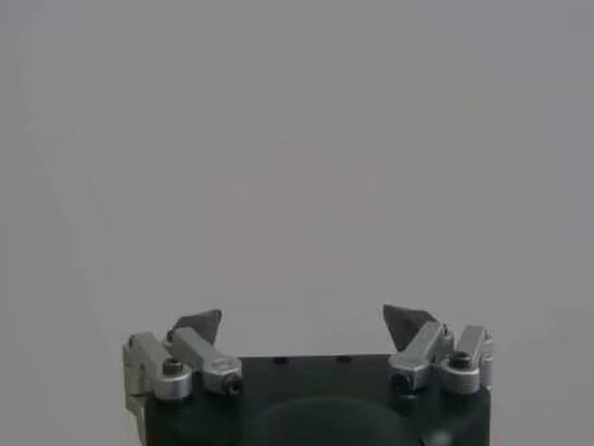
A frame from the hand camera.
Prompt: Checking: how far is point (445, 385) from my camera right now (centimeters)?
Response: 15.7 centimeters

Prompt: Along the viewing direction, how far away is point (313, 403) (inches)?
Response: 5.5 inches

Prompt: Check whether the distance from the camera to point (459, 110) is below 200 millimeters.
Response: No

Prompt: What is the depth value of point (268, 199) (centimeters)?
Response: 42.5 centimeters

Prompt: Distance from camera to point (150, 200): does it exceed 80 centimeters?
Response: No

